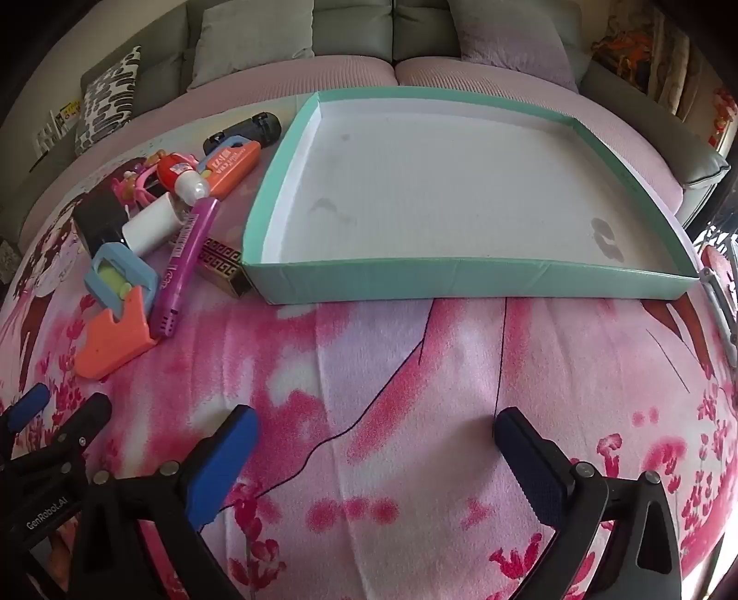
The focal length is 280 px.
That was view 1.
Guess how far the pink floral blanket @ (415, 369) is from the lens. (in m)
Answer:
0.113
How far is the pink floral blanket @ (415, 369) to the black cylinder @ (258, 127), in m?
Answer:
0.246
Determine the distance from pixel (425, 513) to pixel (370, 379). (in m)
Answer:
0.057
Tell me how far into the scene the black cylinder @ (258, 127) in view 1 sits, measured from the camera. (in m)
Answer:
0.195
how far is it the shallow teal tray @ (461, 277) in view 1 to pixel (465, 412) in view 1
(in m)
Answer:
0.054
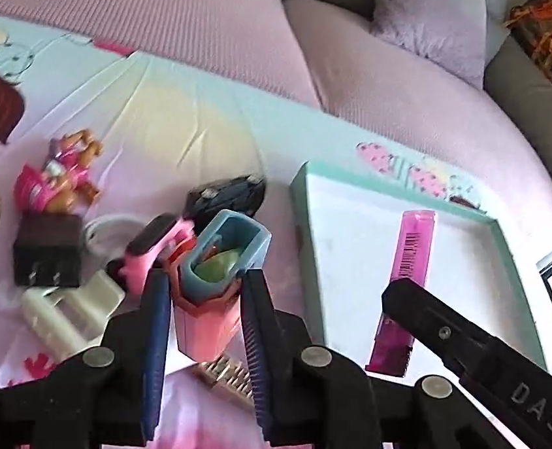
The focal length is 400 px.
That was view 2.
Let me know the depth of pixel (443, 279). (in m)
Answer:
0.389
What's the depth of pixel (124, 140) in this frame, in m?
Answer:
0.307
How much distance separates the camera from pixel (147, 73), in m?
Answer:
0.375
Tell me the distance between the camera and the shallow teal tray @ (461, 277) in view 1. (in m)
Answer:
0.110
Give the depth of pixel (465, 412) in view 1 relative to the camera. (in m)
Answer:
0.104
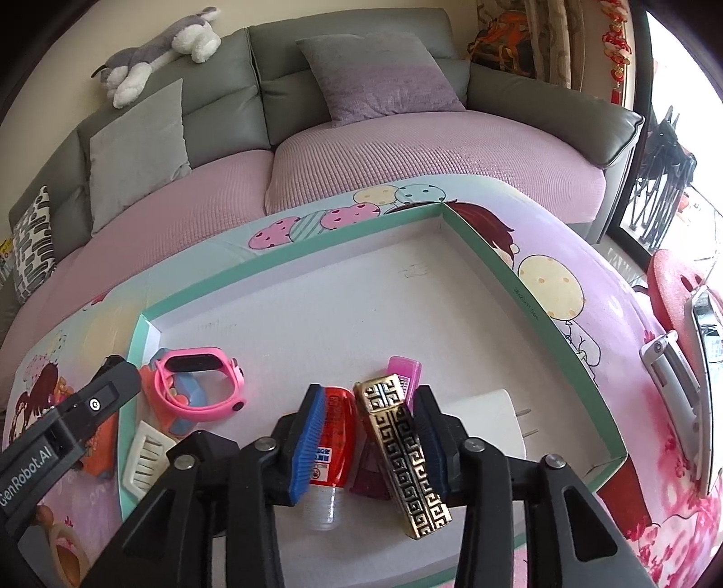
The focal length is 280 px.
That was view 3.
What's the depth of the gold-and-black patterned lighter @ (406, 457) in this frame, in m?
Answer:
0.108
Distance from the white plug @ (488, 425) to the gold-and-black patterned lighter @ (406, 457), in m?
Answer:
0.040
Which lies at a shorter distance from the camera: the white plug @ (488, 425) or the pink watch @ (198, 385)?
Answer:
white plug
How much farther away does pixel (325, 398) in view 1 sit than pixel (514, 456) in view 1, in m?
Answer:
0.026
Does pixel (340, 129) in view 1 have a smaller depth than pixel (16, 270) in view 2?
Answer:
No
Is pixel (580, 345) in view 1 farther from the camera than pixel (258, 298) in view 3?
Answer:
No
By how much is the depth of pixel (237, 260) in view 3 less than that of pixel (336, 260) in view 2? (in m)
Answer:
0.076
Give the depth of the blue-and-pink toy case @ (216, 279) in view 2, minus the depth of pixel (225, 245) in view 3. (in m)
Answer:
-0.169
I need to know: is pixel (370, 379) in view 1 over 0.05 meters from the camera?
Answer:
Yes
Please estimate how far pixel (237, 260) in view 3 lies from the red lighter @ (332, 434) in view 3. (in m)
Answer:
0.213
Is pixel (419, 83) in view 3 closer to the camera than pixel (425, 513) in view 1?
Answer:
No
